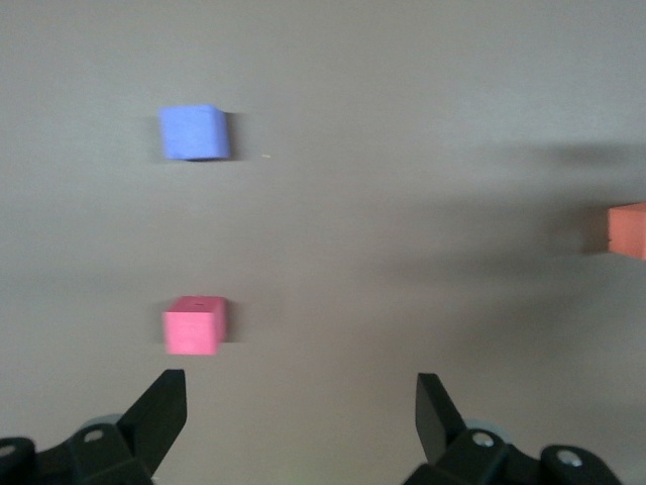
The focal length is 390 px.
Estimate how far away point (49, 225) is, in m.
0.528
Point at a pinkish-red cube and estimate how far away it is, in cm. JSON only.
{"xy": [195, 325], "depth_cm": 50.2}
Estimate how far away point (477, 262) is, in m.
0.553
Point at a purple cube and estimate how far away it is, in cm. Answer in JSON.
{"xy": [195, 133], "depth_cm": 45.5}
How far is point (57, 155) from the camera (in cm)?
51.0
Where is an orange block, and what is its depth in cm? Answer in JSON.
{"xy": [627, 229], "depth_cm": 52.1}
